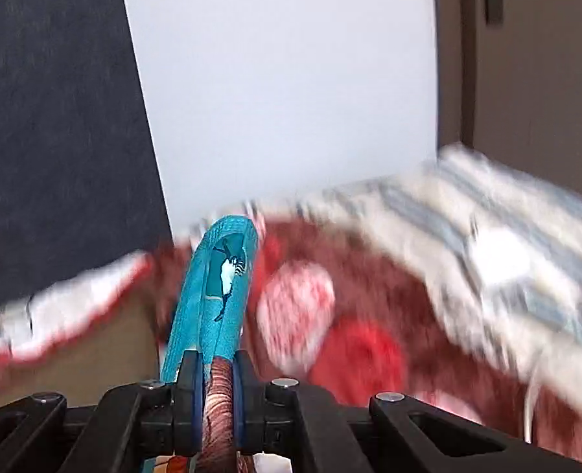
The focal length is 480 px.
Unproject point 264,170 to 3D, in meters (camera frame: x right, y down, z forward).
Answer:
(-0.031, -0.079, 0.577)

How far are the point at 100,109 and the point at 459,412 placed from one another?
1.199 feet

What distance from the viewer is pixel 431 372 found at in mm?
265

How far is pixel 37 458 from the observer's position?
2.61 inches

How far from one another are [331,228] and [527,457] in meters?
0.342

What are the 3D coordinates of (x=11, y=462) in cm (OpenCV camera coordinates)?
(-4.0, 3.4, 5.8)

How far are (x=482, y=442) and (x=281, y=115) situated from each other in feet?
1.708

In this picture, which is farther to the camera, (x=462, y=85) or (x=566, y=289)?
(x=462, y=85)

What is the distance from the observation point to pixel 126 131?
411 millimetres

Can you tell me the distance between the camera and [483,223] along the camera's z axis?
36.1cm

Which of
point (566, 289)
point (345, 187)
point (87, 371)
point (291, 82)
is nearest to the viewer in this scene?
point (87, 371)

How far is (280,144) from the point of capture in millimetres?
575

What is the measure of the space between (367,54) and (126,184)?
13.81 inches

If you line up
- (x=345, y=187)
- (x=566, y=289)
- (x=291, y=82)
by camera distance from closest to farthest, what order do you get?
(x=566, y=289) < (x=291, y=82) < (x=345, y=187)

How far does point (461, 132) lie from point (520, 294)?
0.472m

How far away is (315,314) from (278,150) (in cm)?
29.7

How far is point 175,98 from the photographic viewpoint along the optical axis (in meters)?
0.492

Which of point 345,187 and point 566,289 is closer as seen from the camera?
point 566,289

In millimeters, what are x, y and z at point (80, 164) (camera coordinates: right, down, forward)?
(-186, -66, 401)

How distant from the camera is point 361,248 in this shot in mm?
369

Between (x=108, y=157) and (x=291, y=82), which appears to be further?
(x=291, y=82)

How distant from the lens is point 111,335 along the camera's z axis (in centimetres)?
25.0

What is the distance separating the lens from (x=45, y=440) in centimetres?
7.1
